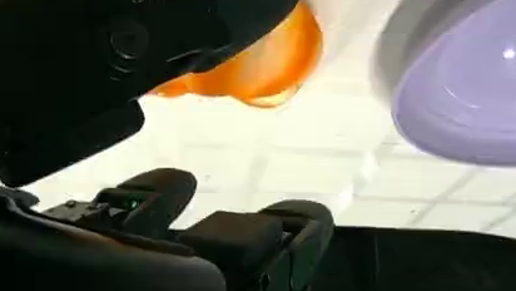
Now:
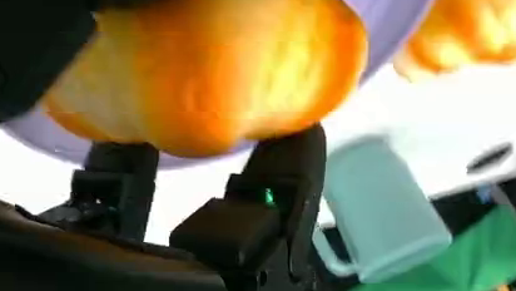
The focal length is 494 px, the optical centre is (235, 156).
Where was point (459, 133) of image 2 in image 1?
out of view
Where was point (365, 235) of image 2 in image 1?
out of view
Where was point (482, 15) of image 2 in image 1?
out of view
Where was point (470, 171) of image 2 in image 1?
out of view
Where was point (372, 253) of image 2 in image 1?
out of view
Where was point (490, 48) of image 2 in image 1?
out of view
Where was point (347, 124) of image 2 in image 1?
out of view
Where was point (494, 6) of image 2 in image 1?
out of view
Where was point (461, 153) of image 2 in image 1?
out of view
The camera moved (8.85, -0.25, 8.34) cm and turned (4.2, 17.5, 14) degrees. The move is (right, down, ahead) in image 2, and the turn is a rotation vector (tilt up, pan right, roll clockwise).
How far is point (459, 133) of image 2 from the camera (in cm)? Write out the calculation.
Match in image 1: out of view, so can't triangulate
Depth by eye ≈ 46.4 cm
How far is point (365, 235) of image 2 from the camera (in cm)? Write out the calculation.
Match in image 1: out of view, so can't triangulate
Depth by eye ≈ 37.3 cm
